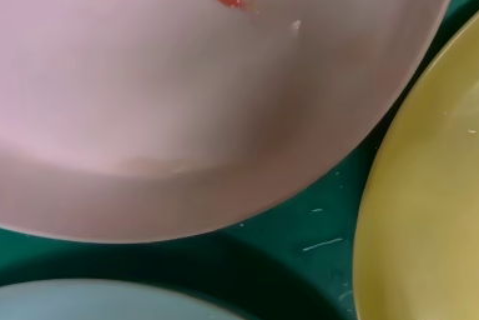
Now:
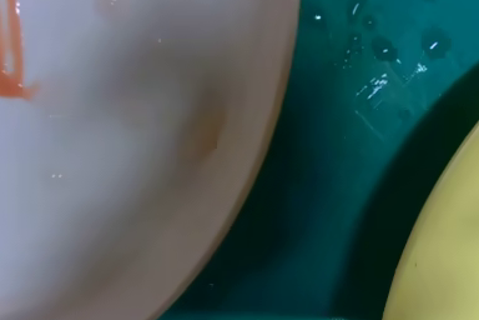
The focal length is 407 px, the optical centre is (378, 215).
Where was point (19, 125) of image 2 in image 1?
[232, 28]
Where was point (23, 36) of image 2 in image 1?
out of view
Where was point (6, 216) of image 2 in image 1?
[209, 97]
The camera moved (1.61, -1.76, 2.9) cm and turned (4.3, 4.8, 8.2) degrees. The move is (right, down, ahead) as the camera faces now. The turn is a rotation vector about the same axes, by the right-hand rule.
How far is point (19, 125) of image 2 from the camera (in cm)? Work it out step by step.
Match in image 1: (232, 28)
Lens distortion: too large to triangulate
Depth by eye ≈ 7.9 cm
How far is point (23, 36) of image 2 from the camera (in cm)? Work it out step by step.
Match in image 1: out of view, so can't triangulate
Depth by eye ≈ 7.4 cm
